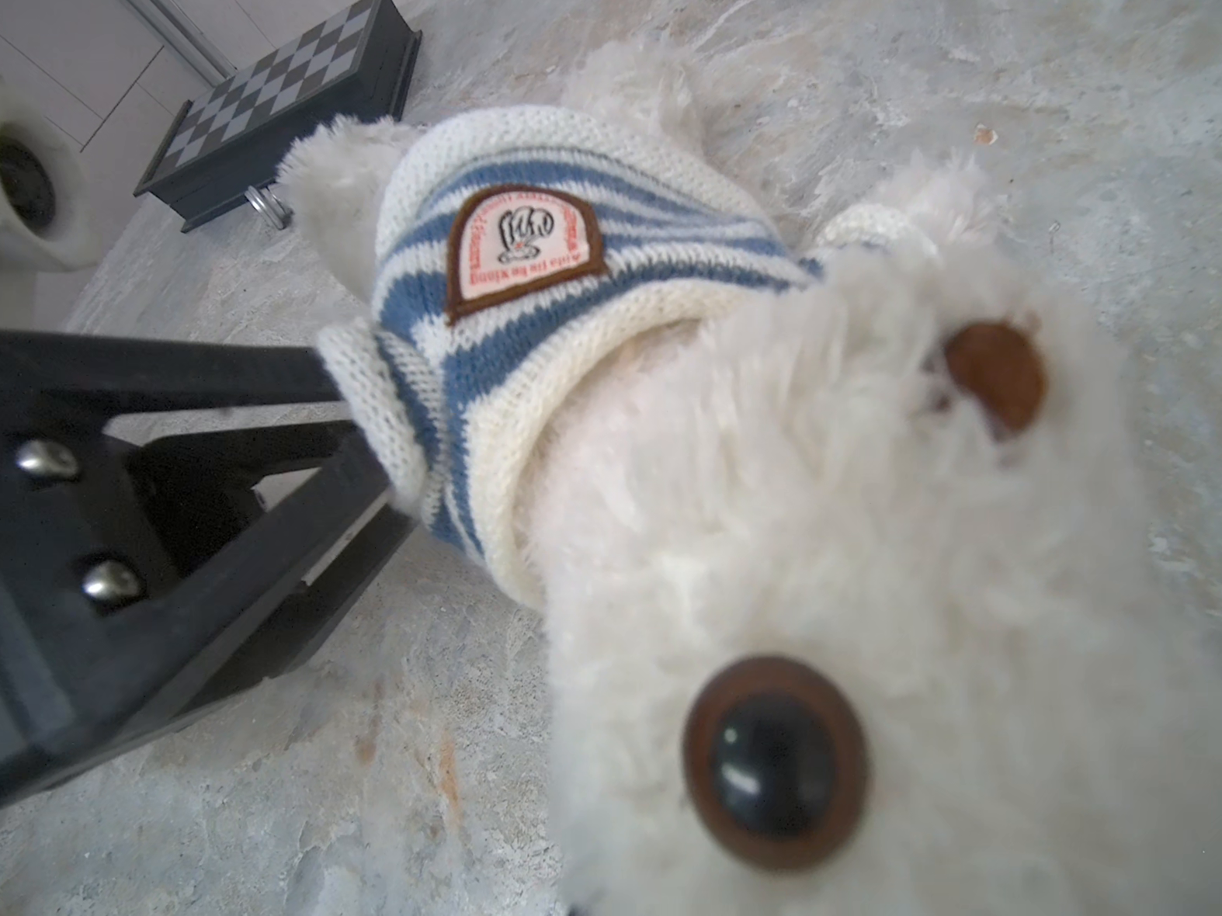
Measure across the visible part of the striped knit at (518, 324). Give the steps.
Real span ≈ 10.3 cm
Edges: (391, 477), (669, 146)
Apparent span = √((669 − 391)² + (477 − 146)²) = 432 px
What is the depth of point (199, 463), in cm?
13.8
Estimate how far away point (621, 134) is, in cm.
13.1
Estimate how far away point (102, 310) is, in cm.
47.6
